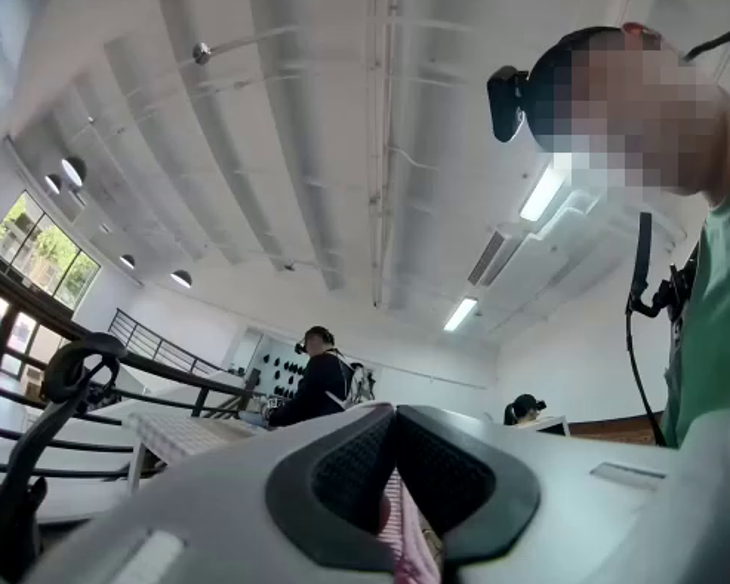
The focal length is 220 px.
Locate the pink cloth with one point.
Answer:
(409,550)

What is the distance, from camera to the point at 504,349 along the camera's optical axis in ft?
14.35

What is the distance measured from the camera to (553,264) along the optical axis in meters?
1.93

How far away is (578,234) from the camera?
1.96m

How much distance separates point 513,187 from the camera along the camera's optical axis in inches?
78.34

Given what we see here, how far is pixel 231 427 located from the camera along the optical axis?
1.47 m

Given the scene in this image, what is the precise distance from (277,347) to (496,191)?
22.392 feet

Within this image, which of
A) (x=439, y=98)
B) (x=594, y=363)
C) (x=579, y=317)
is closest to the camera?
(x=439, y=98)

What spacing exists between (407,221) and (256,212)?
3056 mm

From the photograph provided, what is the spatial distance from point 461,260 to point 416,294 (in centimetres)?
141.0

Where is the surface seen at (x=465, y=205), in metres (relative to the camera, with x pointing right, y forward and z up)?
(1.195, 2.435, 1.061)

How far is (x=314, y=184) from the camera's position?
10.149 feet

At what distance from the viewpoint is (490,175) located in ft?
6.58

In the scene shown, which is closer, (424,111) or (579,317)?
(424,111)

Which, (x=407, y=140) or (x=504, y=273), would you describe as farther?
(x=504, y=273)

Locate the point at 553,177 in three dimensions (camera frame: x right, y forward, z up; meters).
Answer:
(1.441, 1.281, 0.921)

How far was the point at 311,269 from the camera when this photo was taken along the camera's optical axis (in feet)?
16.98

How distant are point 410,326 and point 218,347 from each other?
4841 millimetres
